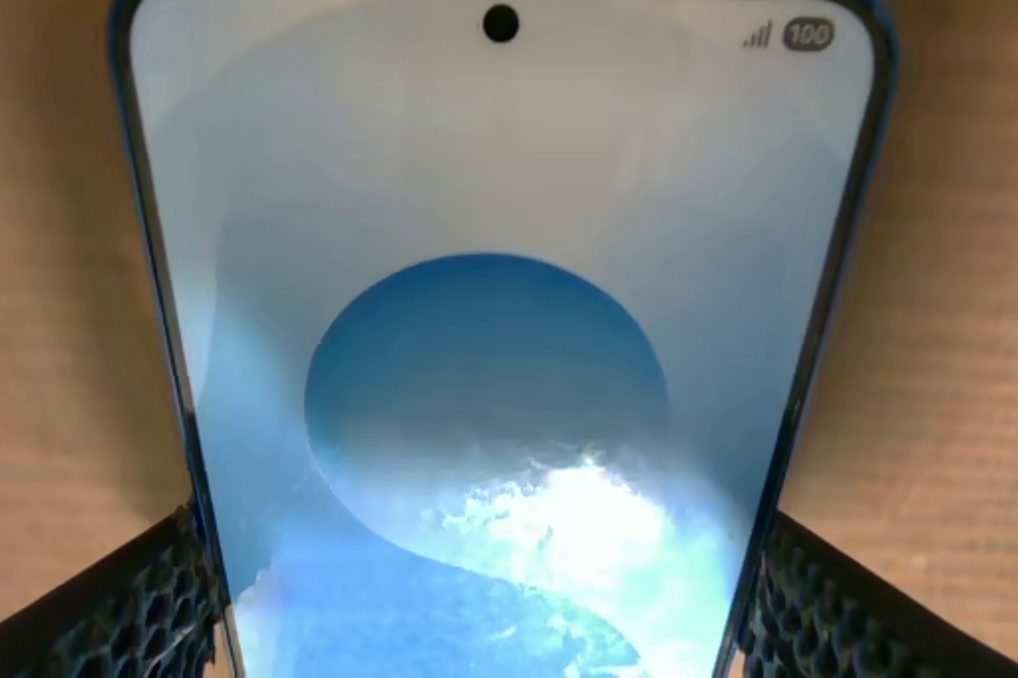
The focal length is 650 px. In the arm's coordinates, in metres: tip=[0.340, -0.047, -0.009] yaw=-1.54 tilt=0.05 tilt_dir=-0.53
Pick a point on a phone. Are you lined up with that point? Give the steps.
Phone: at (504, 169)
Going straight down, the gripper lands at: (477, 549)
Error right in the image ~ 0.003 m
Error up in the image ~ 0.057 m
Image right, in the arm's axes = (cos(yaw), sin(yaw)) = (cos(-1.54), sin(-1.54)) = (0.031, -1.000)
Image up, in the arm's axes = (-sin(yaw), cos(yaw)) = (1.000, 0.031)
Move = error right * image right + error up * image up = 0.003 * (0.031, -1.000) + 0.057 * (1.000, 0.031) = (0.057, -0.001) m
Goal = tip + move = (0.340, -0.047) + (0.057, -0.001) = (0.397, -0.048) m
Length of the move = sqrt(0.057**2 + (-0.001)**2) = 0.057 m
Lined up (within 0.02 m)? 0.057 >= 0.02, so no
